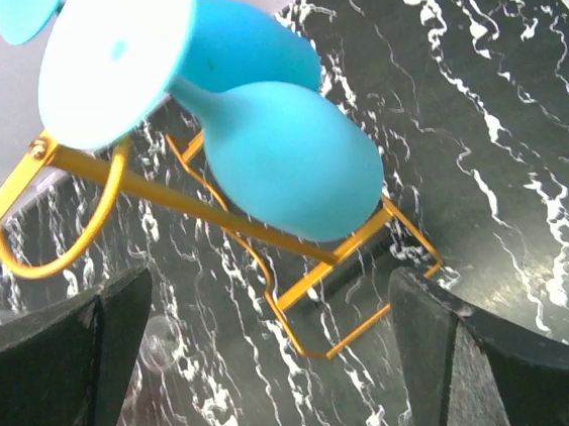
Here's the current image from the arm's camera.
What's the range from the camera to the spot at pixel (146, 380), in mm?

Approximately 542 mm.

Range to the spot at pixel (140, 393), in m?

Approximately 0.541 m.

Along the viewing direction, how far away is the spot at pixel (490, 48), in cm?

Approximately 43.7 cm.

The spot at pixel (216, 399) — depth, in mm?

Approximately 486 mm.

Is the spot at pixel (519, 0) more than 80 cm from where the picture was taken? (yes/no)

No.

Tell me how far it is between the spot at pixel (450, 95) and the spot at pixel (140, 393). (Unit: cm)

Approximately 49.9 cm.

